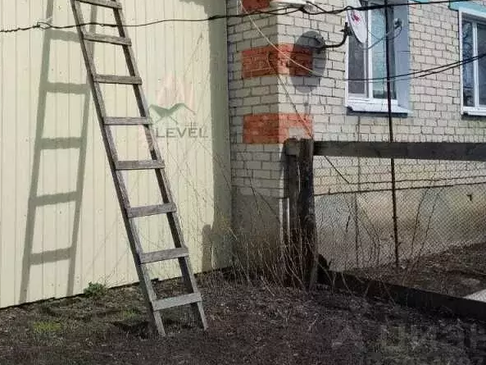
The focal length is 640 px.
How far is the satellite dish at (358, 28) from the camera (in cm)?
617.2
